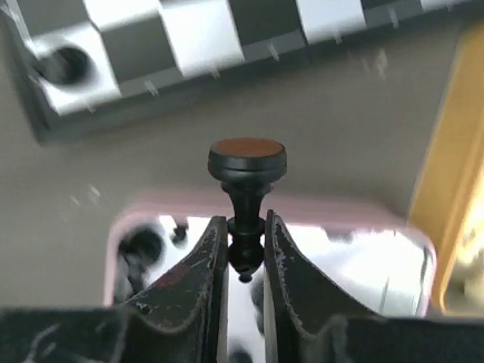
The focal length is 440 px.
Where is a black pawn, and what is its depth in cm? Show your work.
Pixel: (66, 67)
Edge pixels: (39, 66), (88, 66)
Apparent span = 88 - 39 = 49 px
True span ≈ 2.5 cm
Depth = focal length · true span / apparent span = 440 · 2.5 / 49 = 22.4 cm
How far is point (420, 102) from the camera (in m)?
0.28
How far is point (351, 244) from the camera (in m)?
0.29
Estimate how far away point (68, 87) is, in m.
0.23
